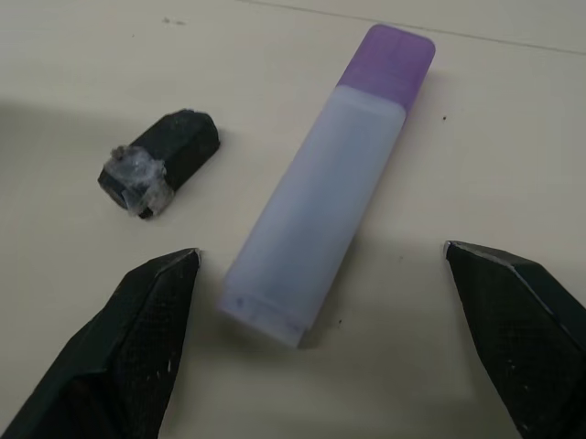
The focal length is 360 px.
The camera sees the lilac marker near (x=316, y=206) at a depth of 96 millimetres.
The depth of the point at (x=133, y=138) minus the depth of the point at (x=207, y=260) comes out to 21 millimetres.
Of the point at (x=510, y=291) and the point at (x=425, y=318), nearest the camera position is the point at (x=510, y=291).
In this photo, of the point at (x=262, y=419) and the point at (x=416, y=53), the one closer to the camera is the point at (x=262, y=419).
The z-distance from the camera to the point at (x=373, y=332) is 98 millimetres.
